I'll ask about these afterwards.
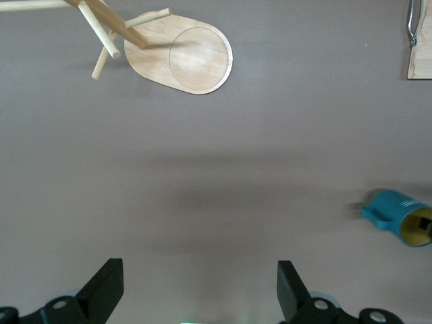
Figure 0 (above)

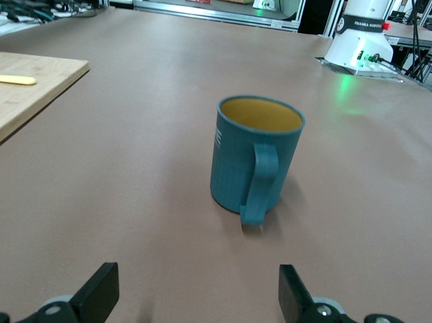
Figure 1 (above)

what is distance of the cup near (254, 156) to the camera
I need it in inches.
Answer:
9.0 in
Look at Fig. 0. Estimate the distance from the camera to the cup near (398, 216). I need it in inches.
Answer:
18.5 in
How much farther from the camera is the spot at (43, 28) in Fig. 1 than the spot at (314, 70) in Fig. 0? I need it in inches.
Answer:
12.7 in
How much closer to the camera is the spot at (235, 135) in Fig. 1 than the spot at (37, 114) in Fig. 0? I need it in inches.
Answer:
12.9 in
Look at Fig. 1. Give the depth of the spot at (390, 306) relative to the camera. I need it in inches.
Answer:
8.0 in
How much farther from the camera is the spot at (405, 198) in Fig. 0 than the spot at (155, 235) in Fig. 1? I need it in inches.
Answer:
11.0 in
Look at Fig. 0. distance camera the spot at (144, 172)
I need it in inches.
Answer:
23.0 in
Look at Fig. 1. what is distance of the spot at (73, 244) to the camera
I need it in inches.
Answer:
8.5 in
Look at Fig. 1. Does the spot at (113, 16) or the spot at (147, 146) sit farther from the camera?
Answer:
the spot at (113, 16)
